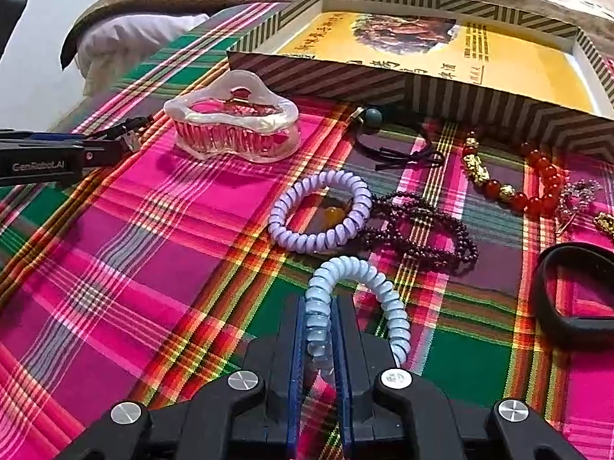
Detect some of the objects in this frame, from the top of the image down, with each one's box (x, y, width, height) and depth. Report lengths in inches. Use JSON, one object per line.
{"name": "clear plastic hair clip", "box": [164, 70, 136, 92], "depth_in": 9.0}
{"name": "black fitness band", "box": [352, 107, 93, 64], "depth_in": 9.8}
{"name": "red bead bracelet", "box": [463, 135, 102, 84], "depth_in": 7.8}
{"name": "purple coil hair tie", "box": [268, 170, 104, 83], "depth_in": 7.3}
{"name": "dark beaded bracelet", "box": [355, 191, 123, 80], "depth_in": 7.8}

